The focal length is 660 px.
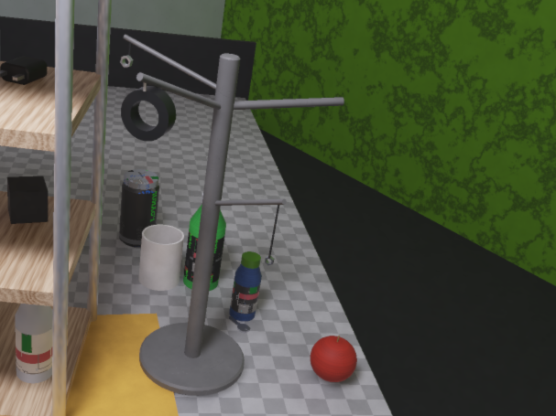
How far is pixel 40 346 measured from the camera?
2.637 feet

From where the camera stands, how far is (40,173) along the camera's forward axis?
142.9cm

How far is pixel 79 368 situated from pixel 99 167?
0.277 meters

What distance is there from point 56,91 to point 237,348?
50.5 cm

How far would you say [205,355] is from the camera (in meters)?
0.941

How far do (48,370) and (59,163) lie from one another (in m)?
0.336

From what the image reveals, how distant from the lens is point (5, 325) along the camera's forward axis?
0.918m

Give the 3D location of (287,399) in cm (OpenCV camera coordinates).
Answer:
(1.2, 26.3, 91.3)

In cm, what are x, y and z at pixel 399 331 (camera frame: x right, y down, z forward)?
(41.6, 42.4, 230.6)

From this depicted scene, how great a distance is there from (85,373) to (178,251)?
26.9 centimetres

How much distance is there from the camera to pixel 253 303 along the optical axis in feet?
3.441

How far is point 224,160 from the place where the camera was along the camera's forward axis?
806 millimetres

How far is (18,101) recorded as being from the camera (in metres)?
0.691

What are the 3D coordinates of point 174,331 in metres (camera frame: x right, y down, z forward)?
(-0.154, 0.185, 0.977)

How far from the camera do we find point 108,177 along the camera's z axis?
57.58 inches

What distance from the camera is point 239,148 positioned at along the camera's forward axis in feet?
5.755
